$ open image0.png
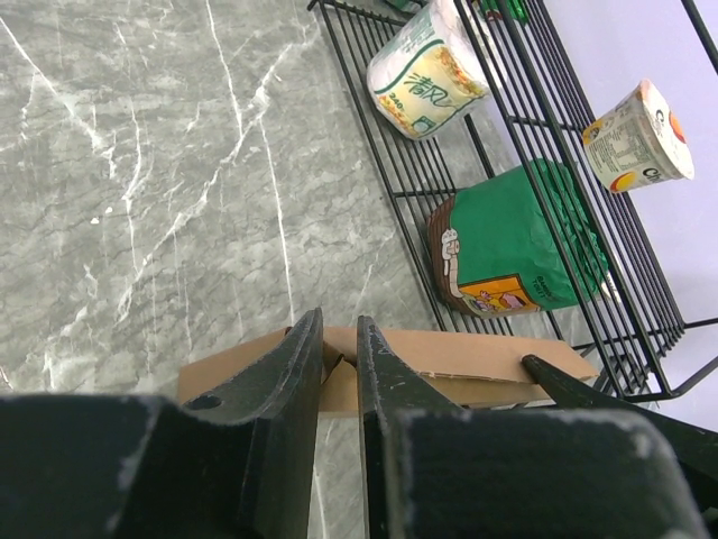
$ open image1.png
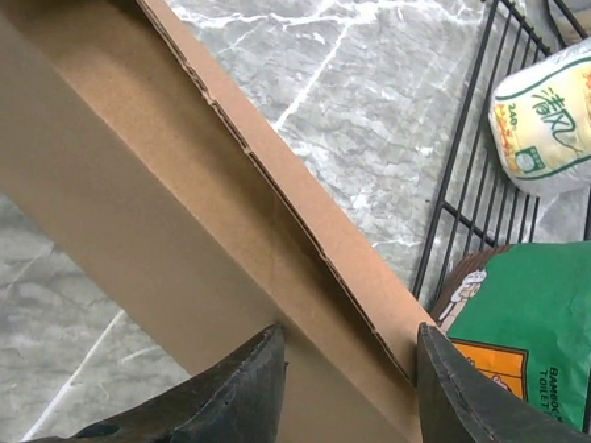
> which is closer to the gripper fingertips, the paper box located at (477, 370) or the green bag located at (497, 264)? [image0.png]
the paper box
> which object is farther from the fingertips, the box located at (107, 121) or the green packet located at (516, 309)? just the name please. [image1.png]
the green packet
